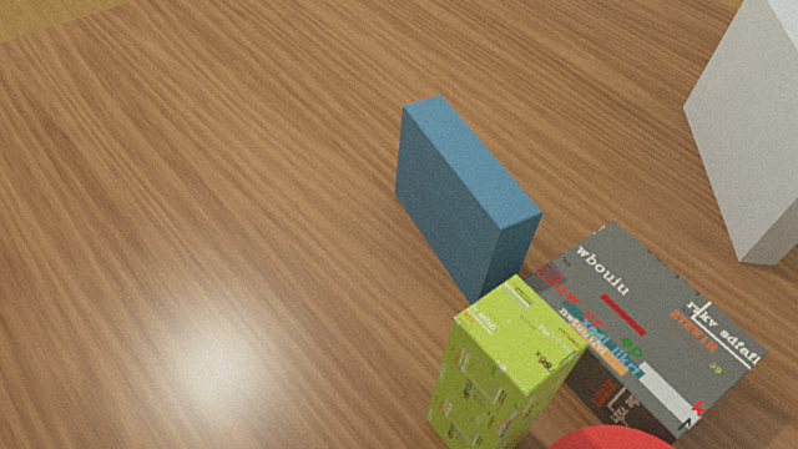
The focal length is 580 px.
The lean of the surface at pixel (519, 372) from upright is 89°.
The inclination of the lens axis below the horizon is 51°.
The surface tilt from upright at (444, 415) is 0°.
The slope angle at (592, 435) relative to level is 0°.
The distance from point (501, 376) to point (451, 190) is 15 centimetres.
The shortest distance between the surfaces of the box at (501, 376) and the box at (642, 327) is 5 centimetres.
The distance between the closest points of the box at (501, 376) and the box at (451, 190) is 5 centimetres.
